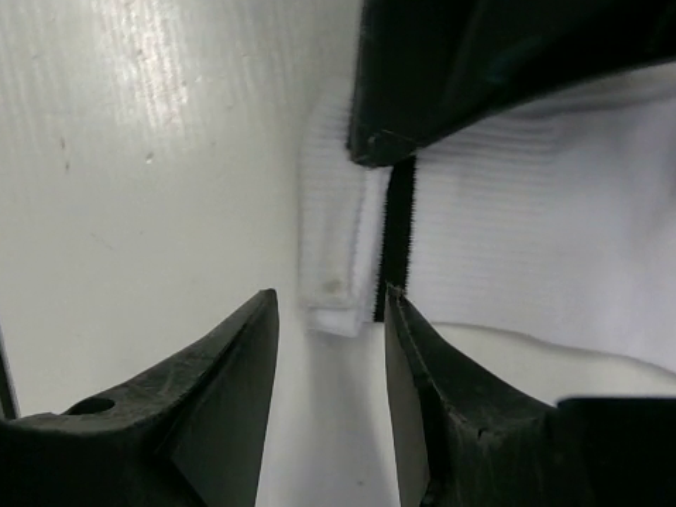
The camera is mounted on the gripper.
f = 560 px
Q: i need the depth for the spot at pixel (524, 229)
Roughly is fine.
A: Roughly 8 in
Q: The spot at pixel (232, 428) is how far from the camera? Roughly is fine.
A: Roughly 4 in
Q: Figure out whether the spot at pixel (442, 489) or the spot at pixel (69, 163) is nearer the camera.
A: The spot at pixel (442, 489)
